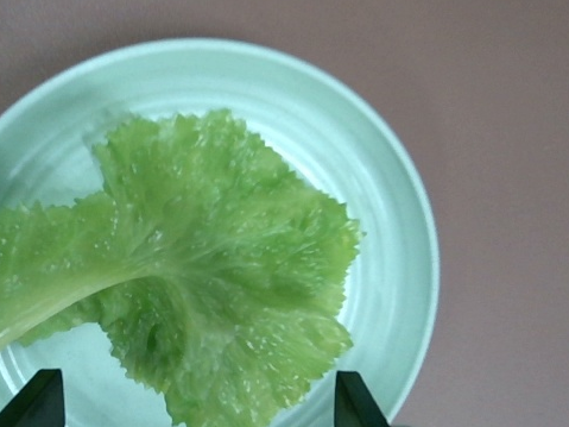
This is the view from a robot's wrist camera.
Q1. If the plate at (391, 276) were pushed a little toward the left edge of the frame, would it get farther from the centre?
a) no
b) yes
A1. a

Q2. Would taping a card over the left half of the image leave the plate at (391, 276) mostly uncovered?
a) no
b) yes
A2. b

